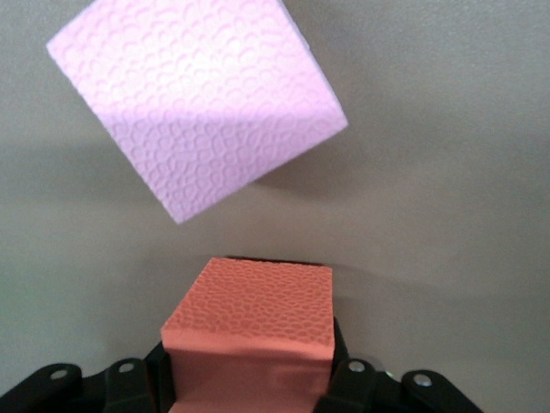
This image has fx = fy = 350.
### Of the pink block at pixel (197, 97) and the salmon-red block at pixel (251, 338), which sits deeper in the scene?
salmon-red block

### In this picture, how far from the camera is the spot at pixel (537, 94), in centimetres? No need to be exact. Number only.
13

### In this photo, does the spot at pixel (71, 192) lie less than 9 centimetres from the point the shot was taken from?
No

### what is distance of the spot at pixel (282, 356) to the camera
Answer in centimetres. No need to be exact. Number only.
11

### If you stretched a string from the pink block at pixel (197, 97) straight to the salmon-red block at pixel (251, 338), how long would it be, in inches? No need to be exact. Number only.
3

